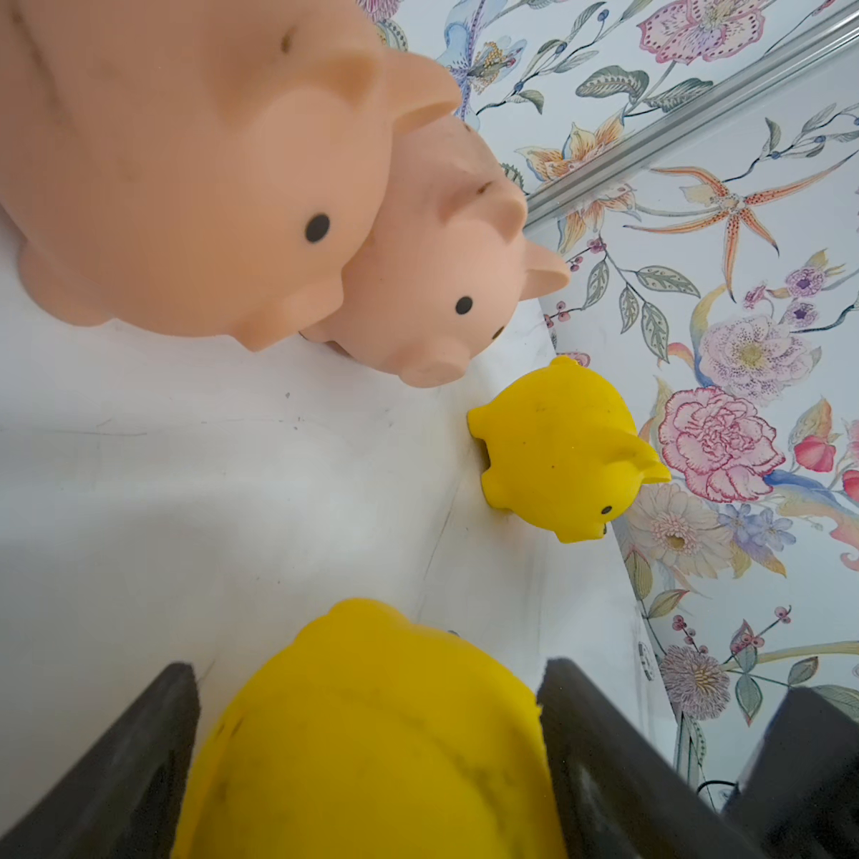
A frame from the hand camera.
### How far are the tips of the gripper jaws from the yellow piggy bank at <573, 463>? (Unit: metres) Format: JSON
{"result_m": 0.246}

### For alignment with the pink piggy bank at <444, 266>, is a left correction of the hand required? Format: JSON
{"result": false}

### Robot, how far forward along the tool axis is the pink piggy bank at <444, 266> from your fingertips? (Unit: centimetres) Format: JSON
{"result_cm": 12.5}

